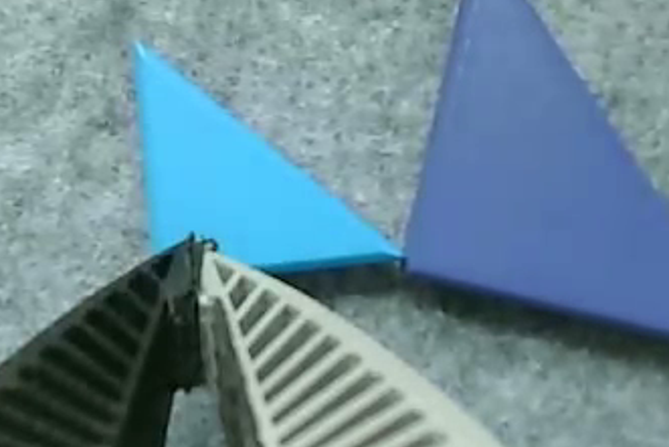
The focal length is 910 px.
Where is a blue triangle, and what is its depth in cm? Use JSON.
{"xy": [538, 213], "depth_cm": 12.2}
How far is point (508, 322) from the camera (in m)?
0.130
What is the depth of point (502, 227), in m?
0.122
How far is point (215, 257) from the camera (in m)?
0.120
